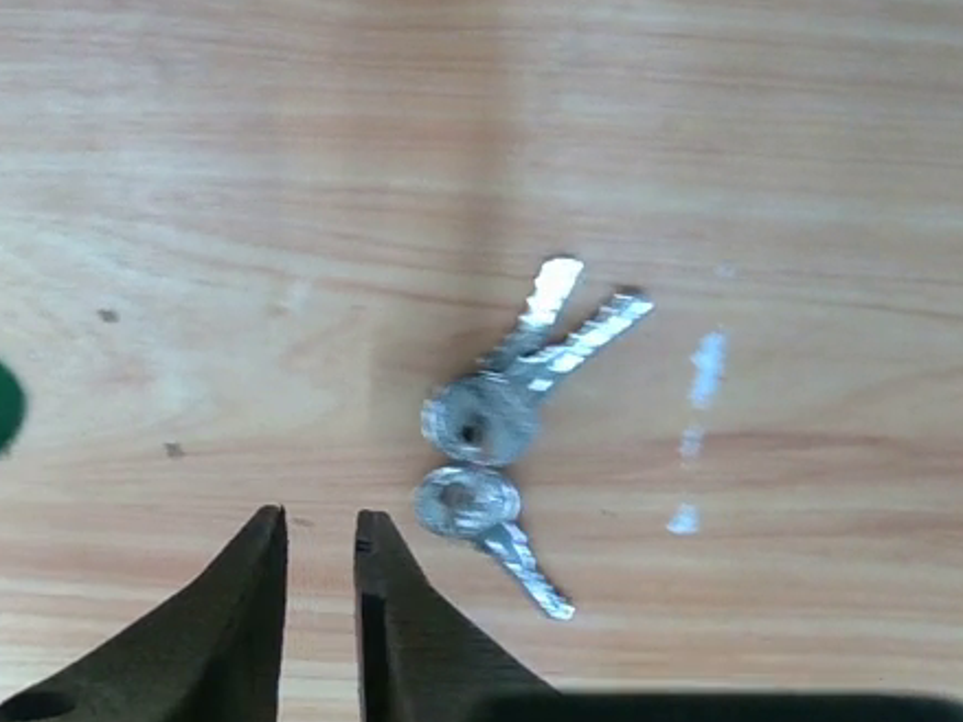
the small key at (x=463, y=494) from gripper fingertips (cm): 4
